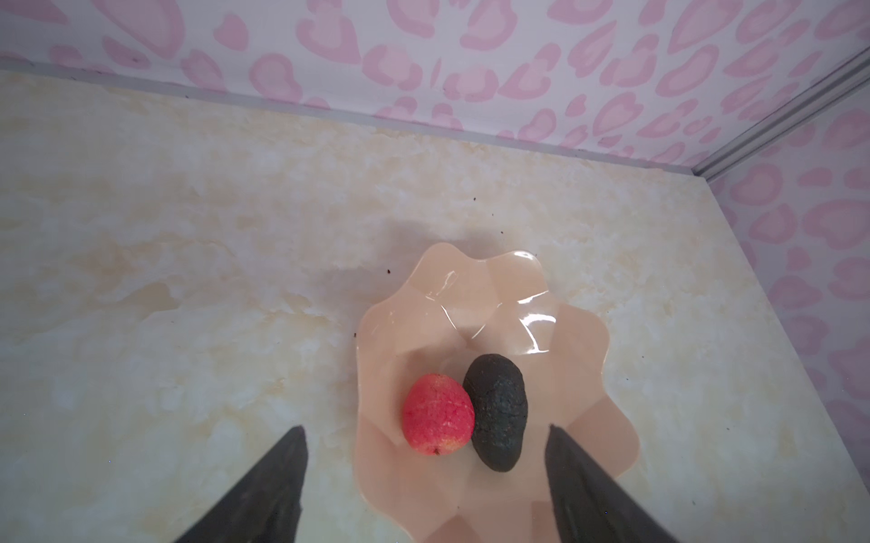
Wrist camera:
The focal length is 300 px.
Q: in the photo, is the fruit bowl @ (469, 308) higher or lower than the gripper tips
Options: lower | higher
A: higher
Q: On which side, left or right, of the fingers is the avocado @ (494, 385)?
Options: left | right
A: right
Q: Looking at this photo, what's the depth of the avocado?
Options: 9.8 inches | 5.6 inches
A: 9.8 inches
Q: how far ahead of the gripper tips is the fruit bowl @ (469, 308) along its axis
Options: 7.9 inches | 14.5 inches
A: 7.9 inches
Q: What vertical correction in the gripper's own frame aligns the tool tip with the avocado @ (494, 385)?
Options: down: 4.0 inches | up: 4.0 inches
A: down: 4.0 inches
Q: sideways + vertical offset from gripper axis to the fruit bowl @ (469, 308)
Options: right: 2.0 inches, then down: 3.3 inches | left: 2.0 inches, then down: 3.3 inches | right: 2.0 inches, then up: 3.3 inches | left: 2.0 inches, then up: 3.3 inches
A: right: 2.0 inches, then down: 3.3 inches
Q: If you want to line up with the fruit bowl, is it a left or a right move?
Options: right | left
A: right
